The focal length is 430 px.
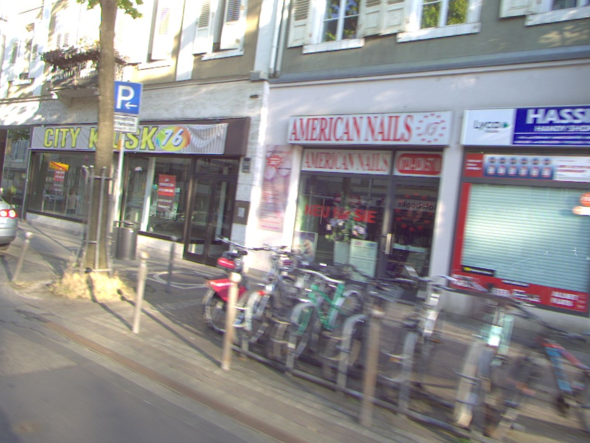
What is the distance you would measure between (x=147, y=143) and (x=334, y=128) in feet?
19.4

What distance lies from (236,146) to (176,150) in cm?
214

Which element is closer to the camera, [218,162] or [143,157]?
[218,162]

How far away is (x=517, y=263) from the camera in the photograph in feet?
23.2

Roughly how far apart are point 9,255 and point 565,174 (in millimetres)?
10778

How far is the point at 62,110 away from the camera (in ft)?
50.1

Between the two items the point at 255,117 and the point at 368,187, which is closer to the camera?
the point at 255,117

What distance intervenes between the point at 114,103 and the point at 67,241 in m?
6.54

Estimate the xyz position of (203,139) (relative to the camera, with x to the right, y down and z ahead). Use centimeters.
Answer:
(-230, -200, 1098)

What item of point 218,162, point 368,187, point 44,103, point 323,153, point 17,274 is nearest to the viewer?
point 17,274

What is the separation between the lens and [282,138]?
10002mm

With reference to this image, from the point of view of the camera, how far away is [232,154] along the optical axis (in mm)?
10593

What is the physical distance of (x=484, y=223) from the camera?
24.3 feet

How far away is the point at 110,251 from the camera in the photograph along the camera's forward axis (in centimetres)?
715

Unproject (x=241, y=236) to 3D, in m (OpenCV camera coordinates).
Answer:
(-1.26, 0.34, 10.24)

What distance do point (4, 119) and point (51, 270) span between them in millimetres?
12883

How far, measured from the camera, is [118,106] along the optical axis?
27.2ft

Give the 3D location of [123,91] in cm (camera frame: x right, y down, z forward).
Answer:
(-324, -236, 828)

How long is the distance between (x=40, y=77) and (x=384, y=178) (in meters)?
14.7

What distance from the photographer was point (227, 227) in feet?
41.4

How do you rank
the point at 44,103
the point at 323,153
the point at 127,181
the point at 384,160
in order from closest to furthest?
1. the point at 384,160
2. the point at 323,153
3. the point at 127,181
4. the point at 44,103

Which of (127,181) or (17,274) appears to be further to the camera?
(127,181)

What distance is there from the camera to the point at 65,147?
14770 mm
